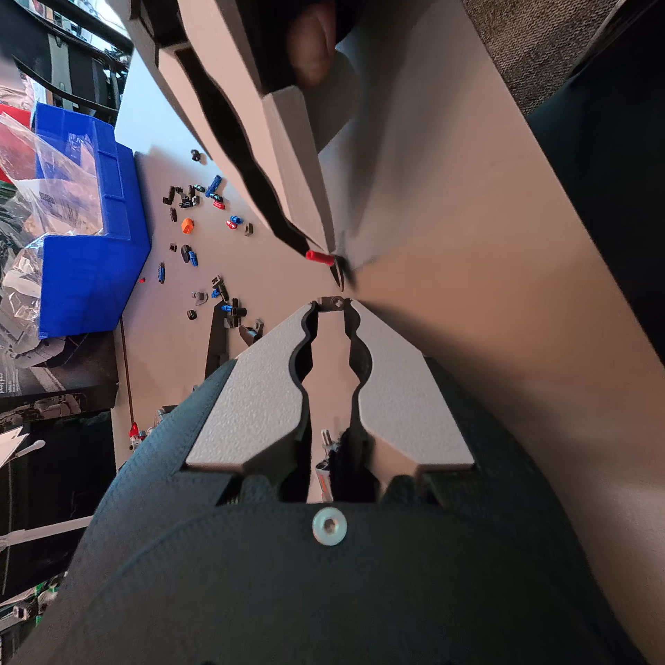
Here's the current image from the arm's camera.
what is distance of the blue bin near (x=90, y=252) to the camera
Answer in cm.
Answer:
around 34.3 cm
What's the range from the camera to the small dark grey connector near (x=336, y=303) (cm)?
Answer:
around 14.9 cm
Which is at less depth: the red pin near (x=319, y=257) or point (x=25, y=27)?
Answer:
the red pin near (x=319, y=257)
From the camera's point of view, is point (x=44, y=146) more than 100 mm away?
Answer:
yes
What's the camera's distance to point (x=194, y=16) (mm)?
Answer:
around 88 mm
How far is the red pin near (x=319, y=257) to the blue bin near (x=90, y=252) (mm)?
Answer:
around 359 mm
